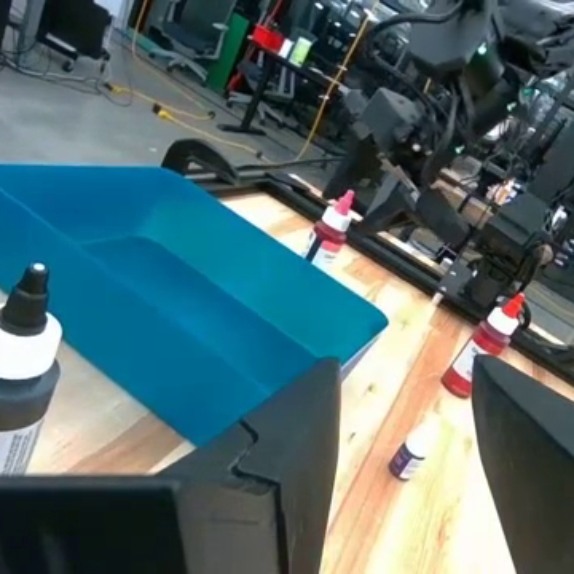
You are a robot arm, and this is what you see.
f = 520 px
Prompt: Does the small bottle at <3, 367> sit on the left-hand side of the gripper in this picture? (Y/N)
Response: Y

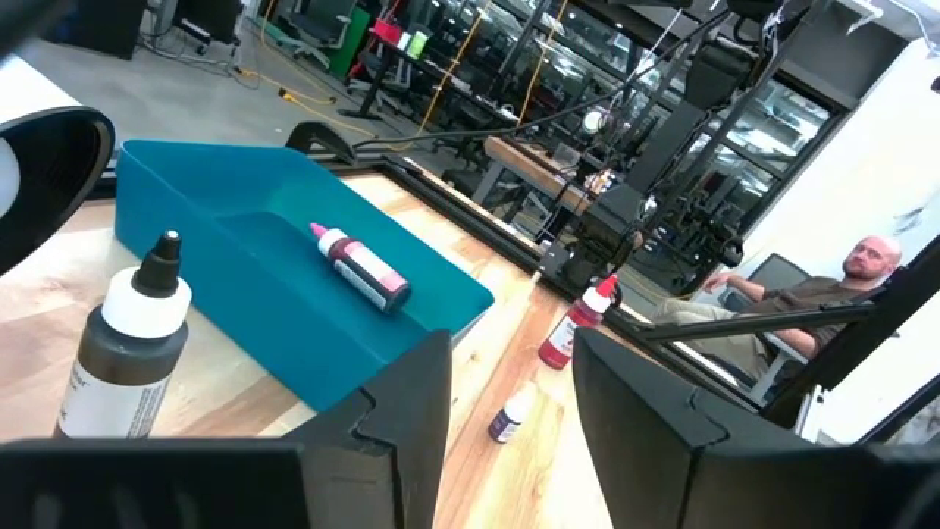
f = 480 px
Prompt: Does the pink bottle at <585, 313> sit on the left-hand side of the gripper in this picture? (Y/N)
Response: N

